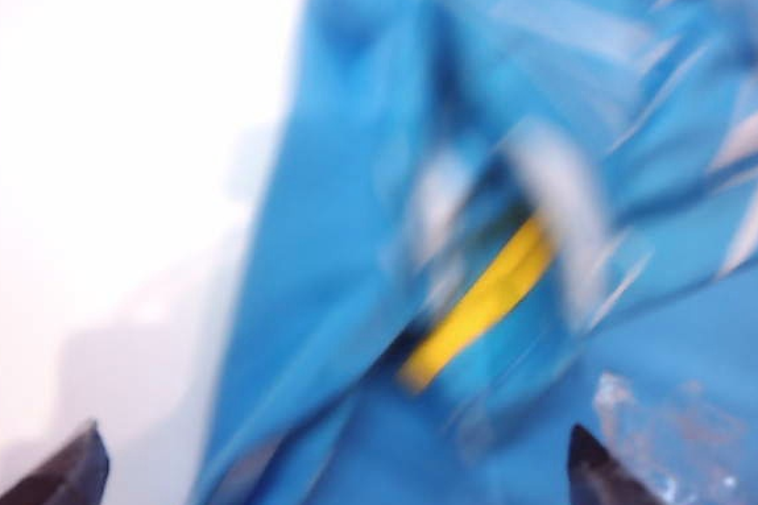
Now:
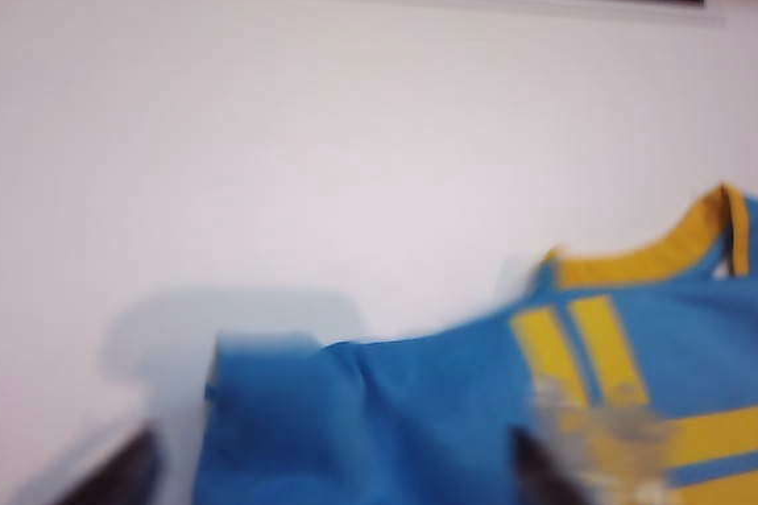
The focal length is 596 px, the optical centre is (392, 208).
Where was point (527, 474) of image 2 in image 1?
on the gripper
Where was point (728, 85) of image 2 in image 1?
out of view
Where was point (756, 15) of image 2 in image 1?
out of view
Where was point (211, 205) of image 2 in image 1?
out of view
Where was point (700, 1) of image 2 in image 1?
out of view
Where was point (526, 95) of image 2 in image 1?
out of view
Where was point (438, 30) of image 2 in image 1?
out of view
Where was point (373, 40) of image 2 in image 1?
out of view
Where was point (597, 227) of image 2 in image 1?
out of view
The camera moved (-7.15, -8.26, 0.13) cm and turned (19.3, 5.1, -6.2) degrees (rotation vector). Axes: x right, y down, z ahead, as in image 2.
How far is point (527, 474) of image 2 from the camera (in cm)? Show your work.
In image 1: it moves with the camera, so can't triangulate
Depth by eye ≈ 8.6 cm
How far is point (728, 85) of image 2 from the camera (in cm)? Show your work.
In image 1: out of view, so can't triangulate
Depth by eye ≈ 38.8 cm
